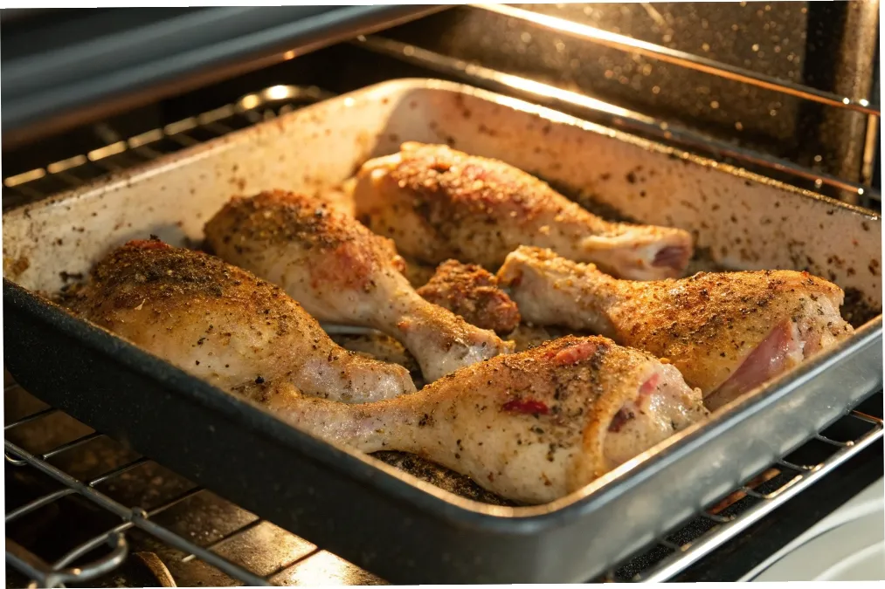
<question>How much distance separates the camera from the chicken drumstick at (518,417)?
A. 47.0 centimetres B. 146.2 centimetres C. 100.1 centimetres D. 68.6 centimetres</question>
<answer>A</answer>
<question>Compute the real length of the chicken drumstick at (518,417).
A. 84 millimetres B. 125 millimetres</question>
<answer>B</answer>
